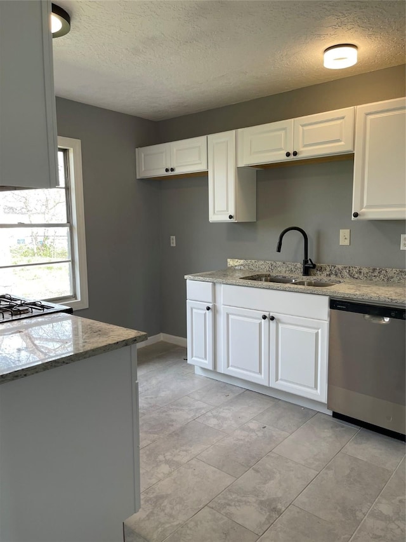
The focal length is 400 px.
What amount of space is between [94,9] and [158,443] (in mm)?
2423

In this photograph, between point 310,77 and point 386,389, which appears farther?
point 310,77

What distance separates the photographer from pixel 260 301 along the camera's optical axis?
2980mm

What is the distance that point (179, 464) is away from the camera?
226 cm

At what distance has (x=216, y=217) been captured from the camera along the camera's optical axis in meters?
3.52

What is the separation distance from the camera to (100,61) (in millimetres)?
2637

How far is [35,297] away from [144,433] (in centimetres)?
160

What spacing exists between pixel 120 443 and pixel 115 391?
228mm

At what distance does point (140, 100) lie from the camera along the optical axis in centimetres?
351

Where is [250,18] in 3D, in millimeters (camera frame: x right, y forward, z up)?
(249, 2115, 1328)

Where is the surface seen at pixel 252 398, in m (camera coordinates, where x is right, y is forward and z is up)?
(0.38, 3.07, -0.98)

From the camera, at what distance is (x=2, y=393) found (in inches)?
50.5

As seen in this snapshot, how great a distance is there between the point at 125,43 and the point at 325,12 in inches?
44.9

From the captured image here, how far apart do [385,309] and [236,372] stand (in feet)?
4.24

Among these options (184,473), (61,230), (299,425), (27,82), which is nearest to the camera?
(27,82)

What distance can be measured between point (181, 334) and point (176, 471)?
86.2 inches

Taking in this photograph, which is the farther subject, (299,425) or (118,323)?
(118,323)

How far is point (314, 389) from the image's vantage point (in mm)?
2768

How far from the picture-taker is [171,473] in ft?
7.13

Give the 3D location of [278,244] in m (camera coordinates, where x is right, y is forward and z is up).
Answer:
(0.61, 3.28, 0.21)

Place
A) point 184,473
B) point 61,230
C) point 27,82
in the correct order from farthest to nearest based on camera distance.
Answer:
point 61,230 → point 184,473 → point 27,82

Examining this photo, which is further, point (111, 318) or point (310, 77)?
point (111, 318)

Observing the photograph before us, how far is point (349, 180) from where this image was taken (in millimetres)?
3080
